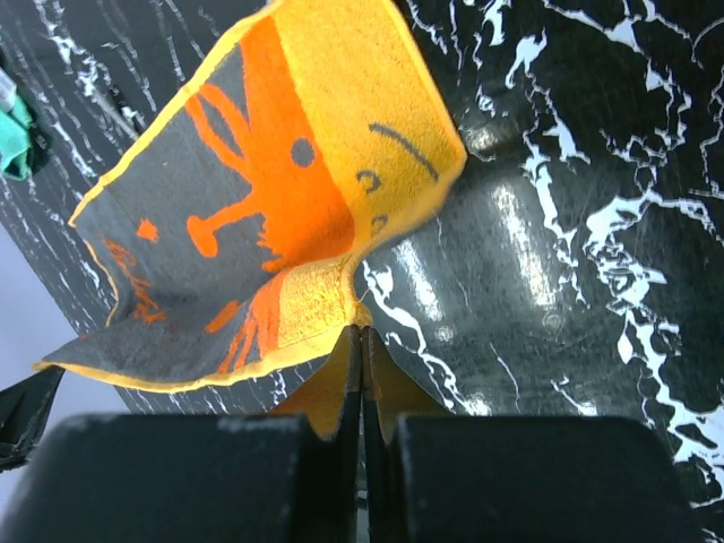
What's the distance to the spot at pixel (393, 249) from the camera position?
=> I'd estimate 26.8 centimeters.
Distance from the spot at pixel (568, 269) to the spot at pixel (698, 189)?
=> ~6.1 centimeters
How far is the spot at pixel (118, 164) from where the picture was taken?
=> Its depth is about 40.3 centimeters.
